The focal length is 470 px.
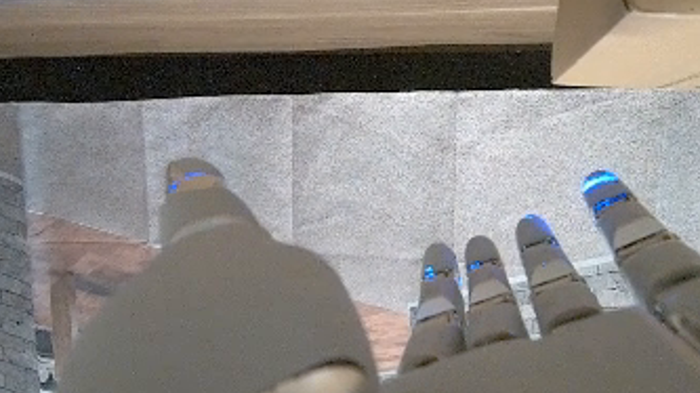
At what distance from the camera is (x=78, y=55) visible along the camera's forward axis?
759 mm

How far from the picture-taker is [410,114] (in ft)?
1.915

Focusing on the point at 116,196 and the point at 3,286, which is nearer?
the point at 116,196

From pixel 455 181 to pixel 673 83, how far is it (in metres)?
0.313

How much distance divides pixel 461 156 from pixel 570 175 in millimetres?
127

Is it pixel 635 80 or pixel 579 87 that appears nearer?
pixel 635 80

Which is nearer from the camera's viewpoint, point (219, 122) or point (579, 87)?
point (579, 87)

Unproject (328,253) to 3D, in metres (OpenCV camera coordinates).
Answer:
(-0.027, 0.072, 0.624)

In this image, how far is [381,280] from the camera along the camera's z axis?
0.606 m

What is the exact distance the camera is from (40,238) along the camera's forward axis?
761mm

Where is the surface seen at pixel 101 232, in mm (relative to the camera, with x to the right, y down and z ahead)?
(-377, 52, 727)

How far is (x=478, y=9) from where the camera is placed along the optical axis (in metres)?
0.458

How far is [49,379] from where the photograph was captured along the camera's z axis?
778mm

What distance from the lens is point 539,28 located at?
50.1 centimetres

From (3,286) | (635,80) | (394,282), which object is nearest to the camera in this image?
(635,80)

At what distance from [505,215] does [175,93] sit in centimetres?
49.1

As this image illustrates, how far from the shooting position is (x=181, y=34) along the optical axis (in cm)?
59.7

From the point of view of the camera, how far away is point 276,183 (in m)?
0.640

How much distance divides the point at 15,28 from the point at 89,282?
342 mm

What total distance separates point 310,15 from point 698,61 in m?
0.365

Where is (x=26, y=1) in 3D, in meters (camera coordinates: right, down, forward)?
(-0.327, -0.181, 0.499)

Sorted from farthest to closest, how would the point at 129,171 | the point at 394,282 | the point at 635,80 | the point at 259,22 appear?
the point at 129,171, the point at 394,282, the point at 259,22, the point at 635,80

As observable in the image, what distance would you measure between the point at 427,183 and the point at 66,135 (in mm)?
552
